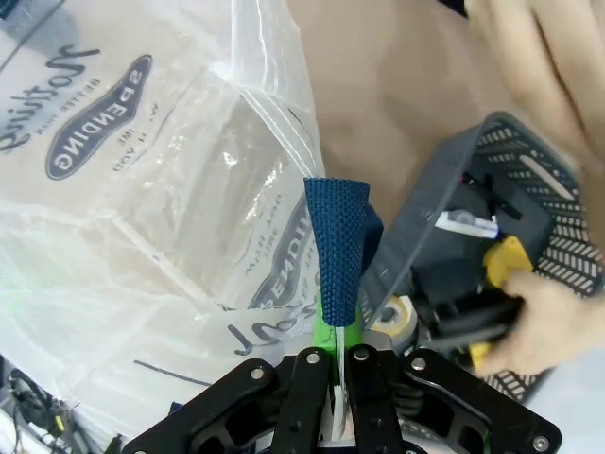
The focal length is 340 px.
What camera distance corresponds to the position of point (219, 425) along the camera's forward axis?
79 mm

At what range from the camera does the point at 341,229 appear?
0.112 meters

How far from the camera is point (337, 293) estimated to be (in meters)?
0.112

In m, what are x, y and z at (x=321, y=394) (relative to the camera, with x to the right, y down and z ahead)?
(0.004, 0.043, 0.085)

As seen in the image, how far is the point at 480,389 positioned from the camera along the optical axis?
3.12 inches

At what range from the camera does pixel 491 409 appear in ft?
0.234

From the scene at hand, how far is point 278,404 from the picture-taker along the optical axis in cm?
9.3

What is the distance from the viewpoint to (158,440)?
68mm

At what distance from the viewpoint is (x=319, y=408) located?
0.081 meters

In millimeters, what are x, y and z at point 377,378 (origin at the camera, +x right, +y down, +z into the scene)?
(19, 40, 88)

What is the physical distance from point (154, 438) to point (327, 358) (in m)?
0.056

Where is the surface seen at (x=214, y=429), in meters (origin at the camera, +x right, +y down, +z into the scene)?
(-0.024, 0.051, 0.077)

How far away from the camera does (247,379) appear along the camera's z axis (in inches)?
3.62
